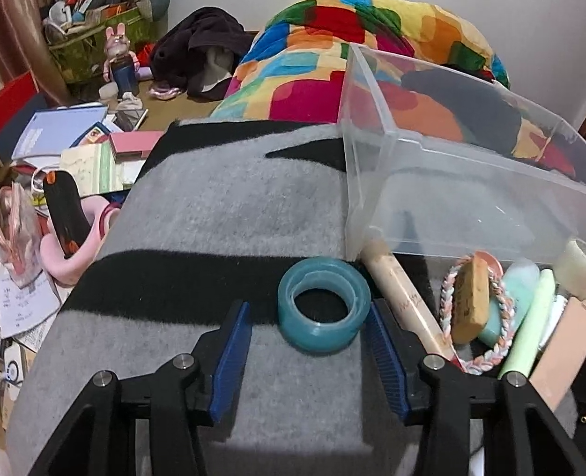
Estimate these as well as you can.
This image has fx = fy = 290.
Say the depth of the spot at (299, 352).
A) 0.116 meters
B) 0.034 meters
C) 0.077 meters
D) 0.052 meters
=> A
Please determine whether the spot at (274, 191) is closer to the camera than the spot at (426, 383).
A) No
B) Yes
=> A
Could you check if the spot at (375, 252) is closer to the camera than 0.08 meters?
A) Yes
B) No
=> B
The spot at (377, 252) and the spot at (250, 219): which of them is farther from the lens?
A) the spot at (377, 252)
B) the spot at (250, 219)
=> B
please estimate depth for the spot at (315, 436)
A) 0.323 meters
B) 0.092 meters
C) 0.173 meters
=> B
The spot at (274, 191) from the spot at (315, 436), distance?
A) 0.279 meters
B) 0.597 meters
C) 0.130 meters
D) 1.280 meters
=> C
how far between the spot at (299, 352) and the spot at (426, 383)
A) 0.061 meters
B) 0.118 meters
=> A
